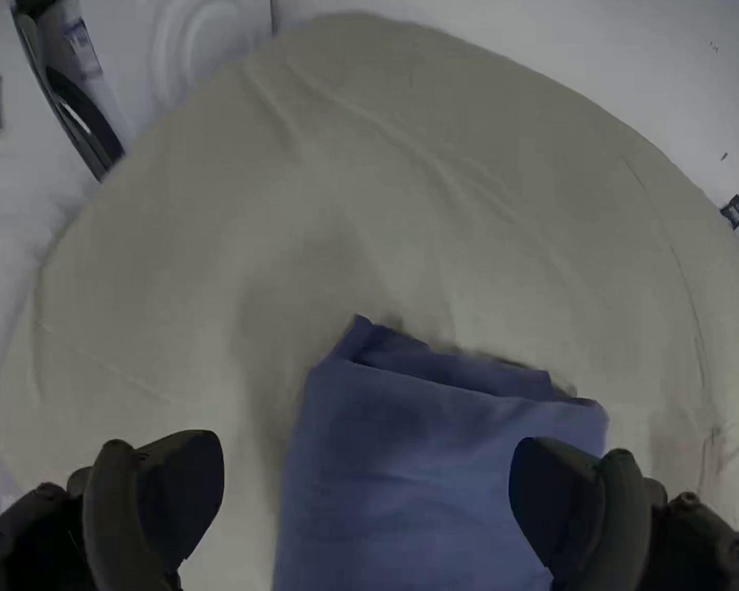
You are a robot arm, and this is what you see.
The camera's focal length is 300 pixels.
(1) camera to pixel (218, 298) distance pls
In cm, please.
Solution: Pixel (218, 298) sits about 21.1 centimetres away.
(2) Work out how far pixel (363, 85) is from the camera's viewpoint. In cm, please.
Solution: It's about 36.8 centimetres away.
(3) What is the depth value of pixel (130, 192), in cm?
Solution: Roughly 24.8 centimetres.
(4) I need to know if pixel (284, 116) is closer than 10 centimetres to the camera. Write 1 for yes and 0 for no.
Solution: 0
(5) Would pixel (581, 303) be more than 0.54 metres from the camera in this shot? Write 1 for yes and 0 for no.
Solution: 0
